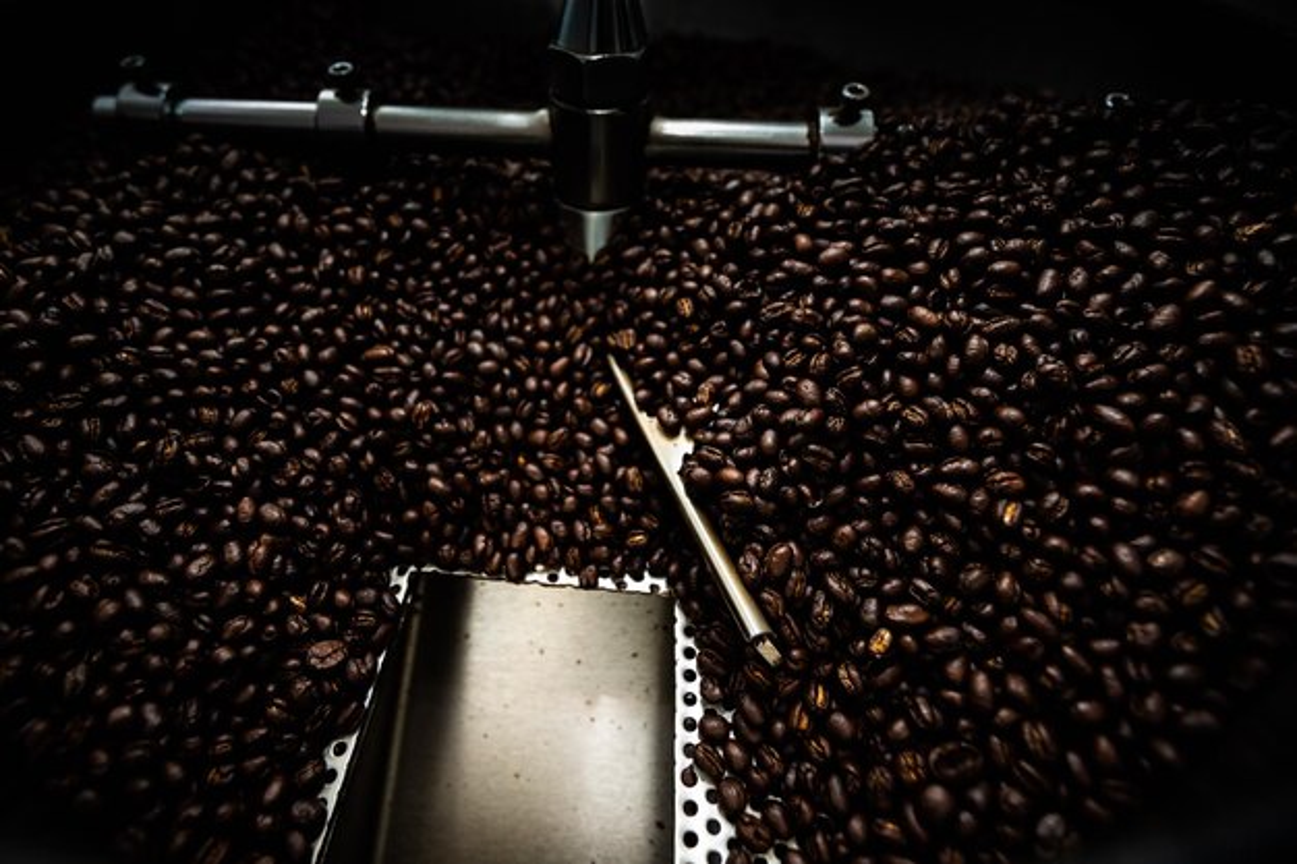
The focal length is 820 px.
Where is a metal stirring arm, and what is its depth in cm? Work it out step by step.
Location: (699, 525)
Endpoints: (612, 359), (773, 661)
Span in pixels = sqrt((773 - 612)^2 + (661 - 359)^2) = 342 px
Actual span ≈ 12.0 cm
Distance from the camera = focal length * actual span / span in pixels = 820 * 12.0 / 342 = 28.8 cm
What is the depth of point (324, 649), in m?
0.275
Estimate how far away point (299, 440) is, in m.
0.306
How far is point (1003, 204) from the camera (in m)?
0.308
